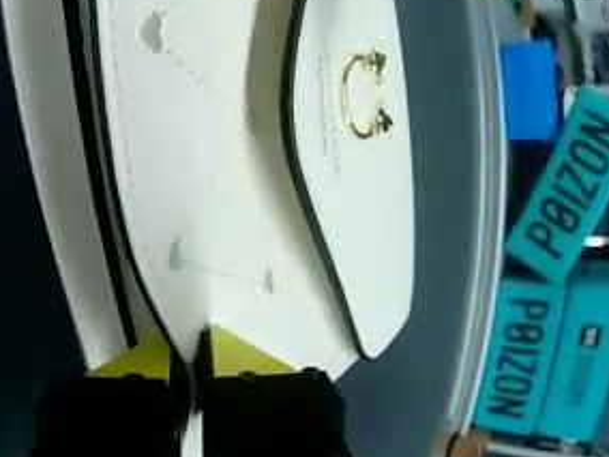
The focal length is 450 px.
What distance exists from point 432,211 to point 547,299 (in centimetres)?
63.8

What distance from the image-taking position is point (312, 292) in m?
0.148

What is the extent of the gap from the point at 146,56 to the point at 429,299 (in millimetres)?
350

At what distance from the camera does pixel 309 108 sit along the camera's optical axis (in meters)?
0.122

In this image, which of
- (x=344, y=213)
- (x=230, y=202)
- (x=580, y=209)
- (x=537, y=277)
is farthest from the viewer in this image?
(x=537, y=277)

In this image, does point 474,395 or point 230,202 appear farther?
point 474,395

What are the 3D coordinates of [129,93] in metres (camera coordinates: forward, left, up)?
(0.084, 0.035, 0.027)

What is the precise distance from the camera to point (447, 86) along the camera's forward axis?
0.398 meters

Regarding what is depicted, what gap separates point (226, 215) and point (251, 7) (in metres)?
0.053

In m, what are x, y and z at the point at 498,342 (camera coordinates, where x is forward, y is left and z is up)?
(0.892, -0.422, -0.249)

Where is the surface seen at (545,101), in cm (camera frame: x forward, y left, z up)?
(76.1, -47.5, 21.3)

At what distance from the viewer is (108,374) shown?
3.23 inches

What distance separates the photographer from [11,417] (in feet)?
0.321

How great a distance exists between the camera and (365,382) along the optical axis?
29.0 cm

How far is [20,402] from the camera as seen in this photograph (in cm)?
10.0

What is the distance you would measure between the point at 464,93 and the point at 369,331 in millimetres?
369

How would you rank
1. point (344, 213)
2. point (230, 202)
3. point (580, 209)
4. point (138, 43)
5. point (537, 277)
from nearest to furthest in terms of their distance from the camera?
point (138, 43) < point (230, 202) < point (344, 213) < point (580, 209) < point (537, 277)

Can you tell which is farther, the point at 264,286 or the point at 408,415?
the point at 408,415

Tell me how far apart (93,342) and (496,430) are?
1.039 metres

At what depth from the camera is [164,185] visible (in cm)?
9.5

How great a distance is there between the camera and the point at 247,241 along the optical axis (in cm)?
11.9

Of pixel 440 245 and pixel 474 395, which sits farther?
pixel 474 395

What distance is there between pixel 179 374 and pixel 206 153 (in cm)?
5.2
